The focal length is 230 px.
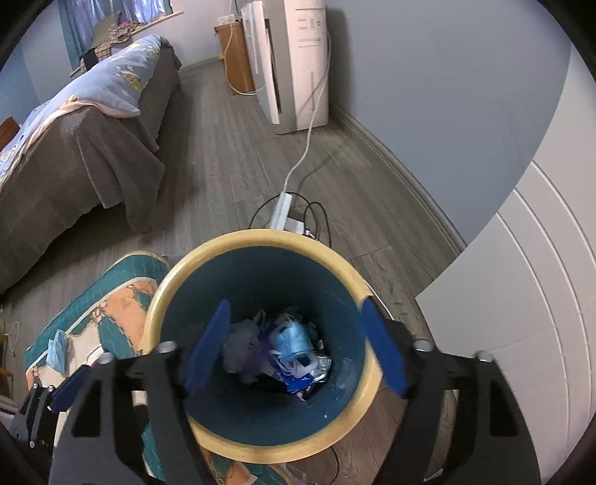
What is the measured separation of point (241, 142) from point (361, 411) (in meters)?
0.938

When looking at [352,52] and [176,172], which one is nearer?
[352,52]

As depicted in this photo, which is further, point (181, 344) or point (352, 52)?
point (352, 52)

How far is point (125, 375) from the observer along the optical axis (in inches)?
2.11

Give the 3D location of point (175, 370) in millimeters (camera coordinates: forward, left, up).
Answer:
(60, 40, -42)

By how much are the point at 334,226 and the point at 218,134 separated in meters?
0.715

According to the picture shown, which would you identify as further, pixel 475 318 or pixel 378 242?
pixel 378 242

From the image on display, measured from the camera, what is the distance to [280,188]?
0.692 metres

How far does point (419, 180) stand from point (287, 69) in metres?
0.577

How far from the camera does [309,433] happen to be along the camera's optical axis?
0.549 feet

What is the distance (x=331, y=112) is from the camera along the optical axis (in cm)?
87.7

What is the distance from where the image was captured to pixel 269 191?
68.7cm

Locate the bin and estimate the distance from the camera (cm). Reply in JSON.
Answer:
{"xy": [261, 239], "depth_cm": 27.3}

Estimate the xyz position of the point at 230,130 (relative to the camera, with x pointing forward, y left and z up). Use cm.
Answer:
(92.9, 29.3, 52.0)

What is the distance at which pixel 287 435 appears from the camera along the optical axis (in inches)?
6.93

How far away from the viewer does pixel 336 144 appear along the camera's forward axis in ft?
2.620

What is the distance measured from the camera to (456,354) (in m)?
0.331

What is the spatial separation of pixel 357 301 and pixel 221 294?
19.3cm
